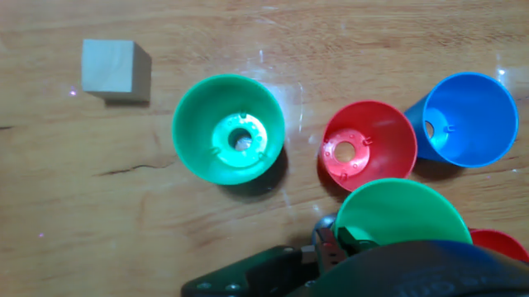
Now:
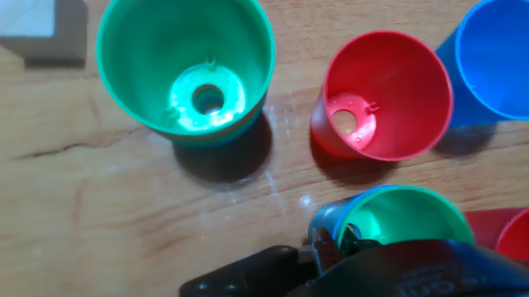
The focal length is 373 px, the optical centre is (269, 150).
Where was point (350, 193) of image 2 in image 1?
hidden
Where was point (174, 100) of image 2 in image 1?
[216, 139]
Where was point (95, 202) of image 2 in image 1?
[155, 208]
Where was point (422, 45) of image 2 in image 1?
[396, 109]
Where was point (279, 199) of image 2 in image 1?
[291, 210]
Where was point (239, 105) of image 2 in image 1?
[262, 144]
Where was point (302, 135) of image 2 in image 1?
[311, 161]
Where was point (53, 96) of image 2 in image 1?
[125, 128]
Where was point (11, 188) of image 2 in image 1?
[94, 196]
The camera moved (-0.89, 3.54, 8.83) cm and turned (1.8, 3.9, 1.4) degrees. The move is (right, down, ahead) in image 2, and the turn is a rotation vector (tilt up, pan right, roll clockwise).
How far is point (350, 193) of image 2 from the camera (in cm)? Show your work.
Same point in image 1: hidden, so can't triangulate
Estimated depth: about 30.2 cm
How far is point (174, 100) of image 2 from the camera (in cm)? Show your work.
Same point in image 1: (216, 139)
Lens distortion: small
Corrected for the turn = (216, 139) rotated by (-1.8, -3.9, -1.4) degrees = (190, 152)
Disparity in y = 152 - 100 = 52 px
Pixels from centre = 152 - 150 = 2 px
Depth = (focal length * move down - pixels from centre * move ahead) / disparity = (373 * 3.54 - 2 * 8.83) / 52 = (1320.42 - 17.66) / 52 = 1302.76 / 52 = 25.1 cm
